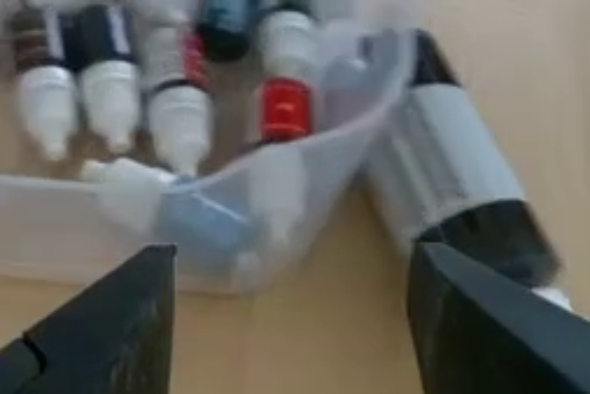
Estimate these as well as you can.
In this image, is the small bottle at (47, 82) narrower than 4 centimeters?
Yes.
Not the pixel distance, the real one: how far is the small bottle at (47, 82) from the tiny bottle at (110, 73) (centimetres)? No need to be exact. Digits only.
2
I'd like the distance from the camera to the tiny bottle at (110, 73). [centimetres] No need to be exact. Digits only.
22
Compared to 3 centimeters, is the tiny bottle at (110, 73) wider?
No.
